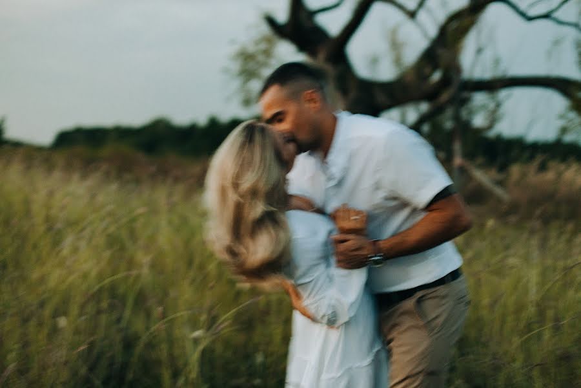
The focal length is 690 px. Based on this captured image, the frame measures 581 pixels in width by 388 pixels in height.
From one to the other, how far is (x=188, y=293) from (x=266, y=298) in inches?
22.9

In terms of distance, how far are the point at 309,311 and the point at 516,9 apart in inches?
272

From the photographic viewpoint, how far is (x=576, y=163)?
9539 millimetres

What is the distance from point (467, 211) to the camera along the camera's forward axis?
7.95 feet

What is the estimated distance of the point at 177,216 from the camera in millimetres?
6090

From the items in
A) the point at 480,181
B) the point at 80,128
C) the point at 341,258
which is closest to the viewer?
the point at 341,258

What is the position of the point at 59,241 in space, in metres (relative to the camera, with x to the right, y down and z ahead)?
(-1.66, 0.34, 4.95)

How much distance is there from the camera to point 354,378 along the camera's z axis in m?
2.33

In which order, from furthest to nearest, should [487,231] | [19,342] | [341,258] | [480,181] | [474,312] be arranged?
[480,181] > [487,231] > [474,312] > [19,342] > [341,258]

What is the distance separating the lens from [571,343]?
12.0ft

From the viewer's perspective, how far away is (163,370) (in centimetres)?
356

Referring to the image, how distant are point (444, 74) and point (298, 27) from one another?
7.86 ft

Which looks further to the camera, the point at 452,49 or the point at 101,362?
the point at 452,49

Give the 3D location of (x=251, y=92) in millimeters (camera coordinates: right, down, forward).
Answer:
(-717, -1865, 12680)

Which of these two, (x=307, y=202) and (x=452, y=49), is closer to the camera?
(x=307, y=202)

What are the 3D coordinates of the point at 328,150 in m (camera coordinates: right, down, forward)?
(0.14, -0.16, 2.60)

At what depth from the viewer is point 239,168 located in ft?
7.51

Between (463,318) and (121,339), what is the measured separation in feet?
6.48

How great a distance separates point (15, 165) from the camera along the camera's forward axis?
777 cm

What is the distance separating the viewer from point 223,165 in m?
2.33

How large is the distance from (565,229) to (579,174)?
3.51 metres

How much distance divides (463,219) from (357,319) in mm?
498

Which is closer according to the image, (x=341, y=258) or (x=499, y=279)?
(x=341, y=258)
